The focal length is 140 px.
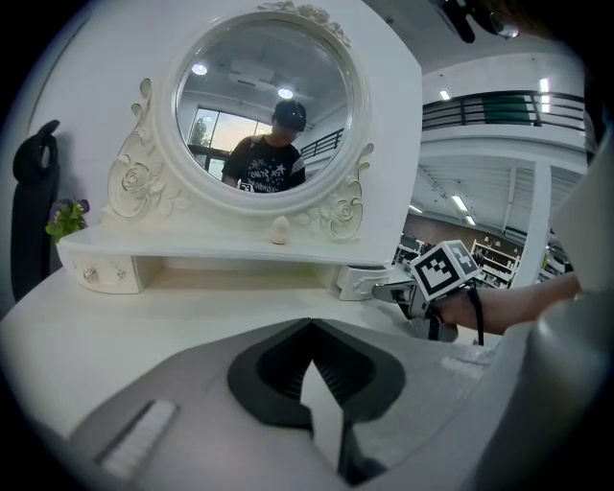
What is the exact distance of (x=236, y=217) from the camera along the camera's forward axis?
283mm

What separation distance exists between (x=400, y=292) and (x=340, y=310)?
121 millimetres

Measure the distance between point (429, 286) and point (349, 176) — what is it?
32.5cm

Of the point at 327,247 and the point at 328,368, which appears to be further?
the point at 327,247

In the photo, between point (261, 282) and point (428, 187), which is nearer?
point (261, 282)

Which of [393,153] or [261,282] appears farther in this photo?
[393,153]

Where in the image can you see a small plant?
[65, 220]

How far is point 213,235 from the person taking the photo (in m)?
0.270

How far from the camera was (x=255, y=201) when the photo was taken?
0.287 m

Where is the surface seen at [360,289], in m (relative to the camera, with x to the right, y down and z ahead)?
(0.119, 0.100, 0.315)

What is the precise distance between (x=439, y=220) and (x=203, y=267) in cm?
584.4

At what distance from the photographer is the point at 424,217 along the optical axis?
416.8cm

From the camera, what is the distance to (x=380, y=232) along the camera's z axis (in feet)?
1.735

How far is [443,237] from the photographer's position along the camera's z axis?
3.703m

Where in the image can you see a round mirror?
(259,101)

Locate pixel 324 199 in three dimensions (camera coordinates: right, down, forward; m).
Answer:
(0.043, -0.120, 0.366)

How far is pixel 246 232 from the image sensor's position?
29.8 centimetres

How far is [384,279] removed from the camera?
34.0 centimetres

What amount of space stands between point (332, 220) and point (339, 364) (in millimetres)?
355
